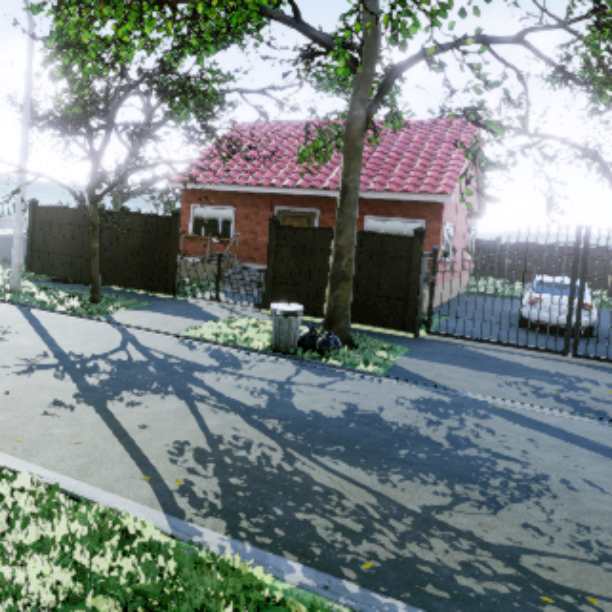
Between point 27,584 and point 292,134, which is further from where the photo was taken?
point 292,134

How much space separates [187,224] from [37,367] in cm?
1517

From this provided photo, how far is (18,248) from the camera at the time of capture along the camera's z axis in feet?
51.4

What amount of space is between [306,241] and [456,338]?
4379 mm

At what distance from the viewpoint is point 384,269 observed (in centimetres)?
1584

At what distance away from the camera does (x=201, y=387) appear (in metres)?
9.49

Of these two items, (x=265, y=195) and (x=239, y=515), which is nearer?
(x=239, y=515)

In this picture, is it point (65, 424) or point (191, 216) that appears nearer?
point (65, 424)

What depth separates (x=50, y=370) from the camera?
30.6 feet

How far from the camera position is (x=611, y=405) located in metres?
11.5

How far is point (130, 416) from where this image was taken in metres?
7.81

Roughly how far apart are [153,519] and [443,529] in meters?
2.64

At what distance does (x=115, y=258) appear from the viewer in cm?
1864

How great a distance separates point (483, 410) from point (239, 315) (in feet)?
24.5

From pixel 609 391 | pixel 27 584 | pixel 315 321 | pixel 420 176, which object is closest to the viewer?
pixel 27 584

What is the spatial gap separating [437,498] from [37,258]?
1719 cm

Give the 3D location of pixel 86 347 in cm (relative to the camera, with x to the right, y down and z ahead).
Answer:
(-418, 78, 1113)

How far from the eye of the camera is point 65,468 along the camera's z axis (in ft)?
20.1

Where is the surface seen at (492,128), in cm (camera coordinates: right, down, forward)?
(196, -196, 693)

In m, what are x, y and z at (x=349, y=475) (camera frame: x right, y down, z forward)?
(0.40, 1.79, 6.98)

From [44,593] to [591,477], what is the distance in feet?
20.9

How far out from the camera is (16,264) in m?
15.7

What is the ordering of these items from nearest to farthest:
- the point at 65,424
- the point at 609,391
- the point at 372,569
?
the point at 372,569
the point at 65,424
the point at 609,391
